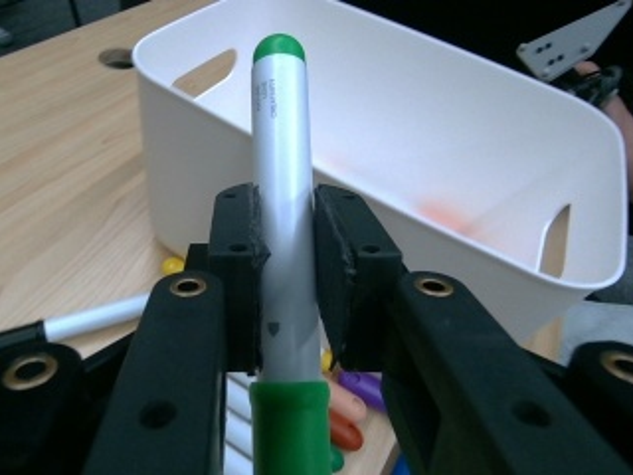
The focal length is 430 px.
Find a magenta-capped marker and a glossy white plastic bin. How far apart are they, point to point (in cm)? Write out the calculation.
Magenta-capped marker: pixel (362, 382), depth: about 26.8 cm
Glossy white plastic bin: pixel (479, 155), depth: about 31.7 cm
Gap across the image: about 18.1 cm
Depth gap = 31.7 - 26.8 = 4.9 cm
Straight-line distance = sqrt(gap across the image^2 + depth gap^2) = sqrt(18.1^2 + 4.9^2) = 18.8 cm
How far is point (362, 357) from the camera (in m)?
0.09
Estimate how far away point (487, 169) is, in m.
0.32
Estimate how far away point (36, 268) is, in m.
0.30
